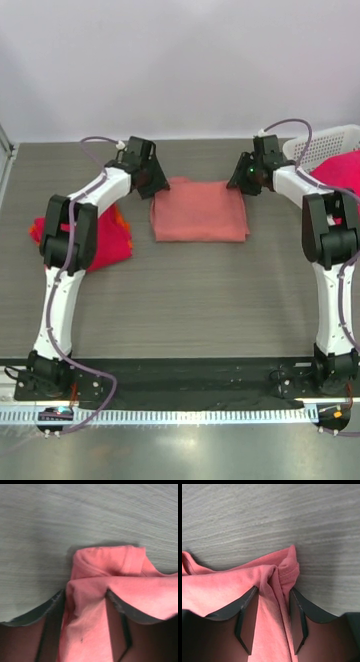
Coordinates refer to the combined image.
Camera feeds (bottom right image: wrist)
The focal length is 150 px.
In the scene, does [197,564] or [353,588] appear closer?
[353,588]

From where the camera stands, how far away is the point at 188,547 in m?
0.215

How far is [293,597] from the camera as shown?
0.112 metres

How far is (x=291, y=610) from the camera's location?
12.0 cm

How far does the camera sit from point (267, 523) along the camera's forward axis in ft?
0.476

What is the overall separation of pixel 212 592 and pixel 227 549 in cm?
5.7

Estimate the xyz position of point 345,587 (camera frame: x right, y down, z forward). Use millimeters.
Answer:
(65, 12, 124)

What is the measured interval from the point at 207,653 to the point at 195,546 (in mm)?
191

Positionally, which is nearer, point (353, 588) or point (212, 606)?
point (353, 588)

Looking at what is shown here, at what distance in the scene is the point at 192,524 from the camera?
0.653 feet

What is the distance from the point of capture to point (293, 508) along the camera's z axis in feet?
0.425

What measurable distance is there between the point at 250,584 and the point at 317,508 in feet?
0.313

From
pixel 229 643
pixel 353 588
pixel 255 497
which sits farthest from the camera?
pixel 255 497

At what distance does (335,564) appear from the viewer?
12.4 cm

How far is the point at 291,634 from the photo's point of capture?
0.468 ft

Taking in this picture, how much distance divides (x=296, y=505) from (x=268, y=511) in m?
0.029

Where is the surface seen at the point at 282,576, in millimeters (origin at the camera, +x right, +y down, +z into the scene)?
(10, 4, 133)
